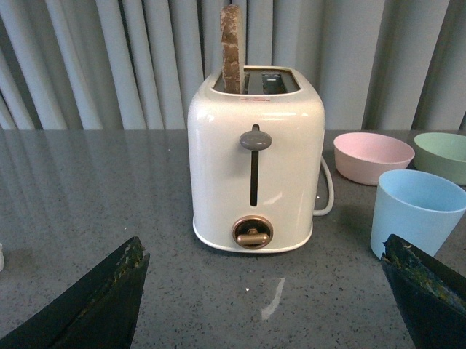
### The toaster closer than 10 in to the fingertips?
Yes.

